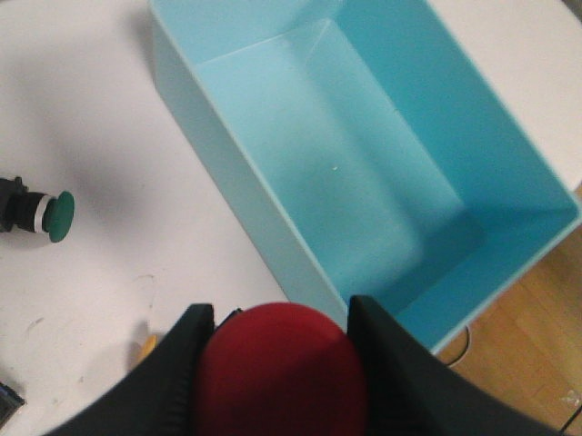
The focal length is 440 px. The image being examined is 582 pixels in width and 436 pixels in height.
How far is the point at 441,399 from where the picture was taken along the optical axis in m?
0.072

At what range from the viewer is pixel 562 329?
137.6 centimetres

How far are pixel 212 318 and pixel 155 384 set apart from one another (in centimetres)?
3.9

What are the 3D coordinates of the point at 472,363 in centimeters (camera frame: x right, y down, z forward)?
(50.6, 46.4, 125.6)

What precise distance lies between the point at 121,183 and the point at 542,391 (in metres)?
1.389

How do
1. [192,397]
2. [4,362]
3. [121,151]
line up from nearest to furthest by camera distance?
[192,397] < [4,362] < [121,151]

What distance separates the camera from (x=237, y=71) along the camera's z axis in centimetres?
43.1

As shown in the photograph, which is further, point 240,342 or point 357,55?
point 357,55

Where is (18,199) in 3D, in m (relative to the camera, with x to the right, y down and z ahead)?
(-0.191, 0.001, 0.315)

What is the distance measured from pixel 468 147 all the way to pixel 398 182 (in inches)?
2.89

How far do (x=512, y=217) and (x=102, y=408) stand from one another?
430 millimetres

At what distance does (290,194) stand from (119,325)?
0.177 metres

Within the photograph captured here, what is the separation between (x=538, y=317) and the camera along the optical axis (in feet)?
4.476

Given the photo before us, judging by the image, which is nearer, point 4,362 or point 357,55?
point 4,362

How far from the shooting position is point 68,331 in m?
0.323

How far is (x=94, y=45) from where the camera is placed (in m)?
0.399

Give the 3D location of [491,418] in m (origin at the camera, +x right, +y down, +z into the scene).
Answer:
(0.029, 0.032, 0.066)

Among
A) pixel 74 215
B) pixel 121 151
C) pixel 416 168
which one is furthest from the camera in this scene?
pixel 416 168

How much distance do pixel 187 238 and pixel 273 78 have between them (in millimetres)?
181

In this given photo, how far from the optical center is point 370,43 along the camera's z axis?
471mm

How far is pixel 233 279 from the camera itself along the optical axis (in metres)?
0.374

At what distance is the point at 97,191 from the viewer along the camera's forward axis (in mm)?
361
